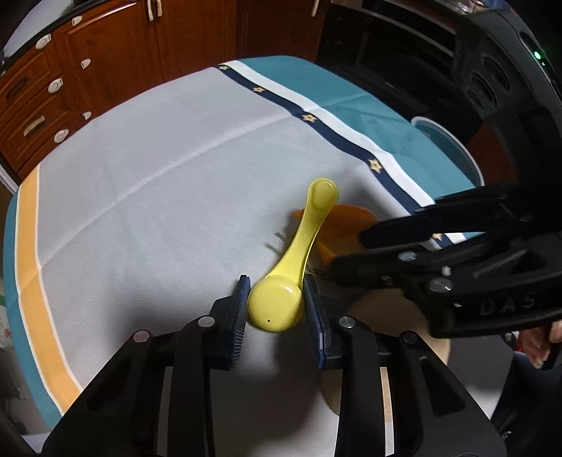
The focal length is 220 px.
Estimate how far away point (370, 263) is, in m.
0.094
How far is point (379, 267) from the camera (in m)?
0.089
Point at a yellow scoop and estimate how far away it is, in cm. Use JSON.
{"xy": [276, 298], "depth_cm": 10.6}
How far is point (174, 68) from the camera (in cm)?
70.6
